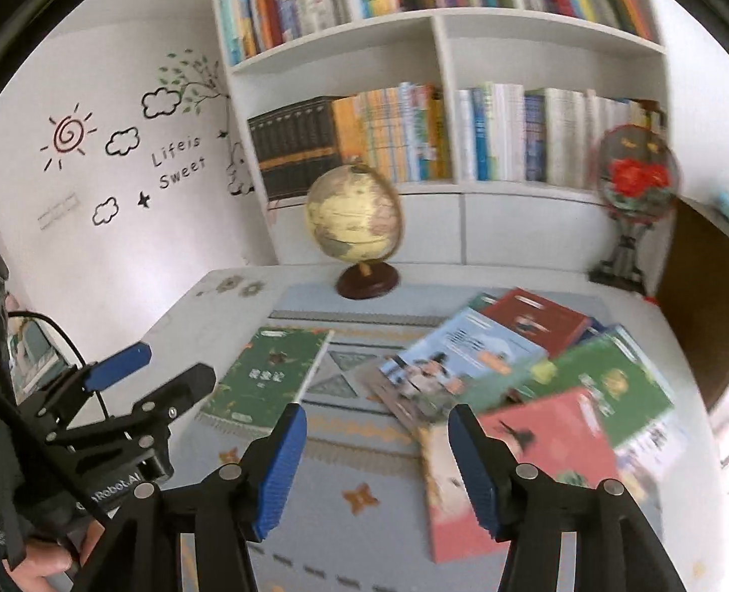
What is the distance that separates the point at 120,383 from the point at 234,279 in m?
0.441

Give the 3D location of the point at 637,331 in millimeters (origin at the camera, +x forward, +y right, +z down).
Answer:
(406, 507, 47)

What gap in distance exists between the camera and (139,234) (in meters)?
1.362

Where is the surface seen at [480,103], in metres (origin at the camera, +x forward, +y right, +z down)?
(0.517, 0.231, -0.406)

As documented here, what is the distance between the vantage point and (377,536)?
254 mm

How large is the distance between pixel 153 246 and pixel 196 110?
3.201ft

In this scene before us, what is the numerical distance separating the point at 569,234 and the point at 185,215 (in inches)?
77.08

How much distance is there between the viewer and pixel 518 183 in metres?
0.568

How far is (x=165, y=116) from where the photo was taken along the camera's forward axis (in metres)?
1.366

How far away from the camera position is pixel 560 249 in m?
0.584

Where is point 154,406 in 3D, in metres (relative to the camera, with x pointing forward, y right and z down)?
(0.113, -0.099, 0.048)

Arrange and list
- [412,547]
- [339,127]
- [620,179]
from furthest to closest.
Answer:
[339,127]
[620,179]
[412,547]

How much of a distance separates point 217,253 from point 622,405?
2231 mm

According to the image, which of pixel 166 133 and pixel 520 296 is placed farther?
pixel 166 133

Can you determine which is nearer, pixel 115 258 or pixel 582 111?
pixel 582 111

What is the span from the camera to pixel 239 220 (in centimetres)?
216.4

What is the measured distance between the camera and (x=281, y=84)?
0.735 m

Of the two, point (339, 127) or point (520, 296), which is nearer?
point (520, 296)

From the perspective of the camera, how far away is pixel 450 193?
0.614 meters

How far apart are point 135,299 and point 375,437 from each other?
1625mm

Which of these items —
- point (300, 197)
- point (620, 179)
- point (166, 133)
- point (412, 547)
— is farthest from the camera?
point (166, 133)

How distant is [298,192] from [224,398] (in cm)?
50.8

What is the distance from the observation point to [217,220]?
1948mm
